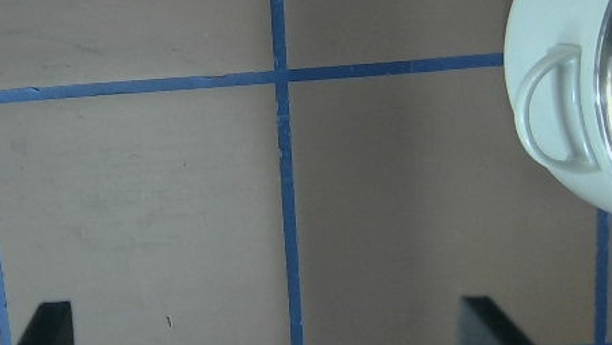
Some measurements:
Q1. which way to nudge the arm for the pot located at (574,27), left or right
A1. Right.

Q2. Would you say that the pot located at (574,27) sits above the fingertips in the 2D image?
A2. Yes.

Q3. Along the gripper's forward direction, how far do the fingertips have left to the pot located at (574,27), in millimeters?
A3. Approximately 199 millimeters.

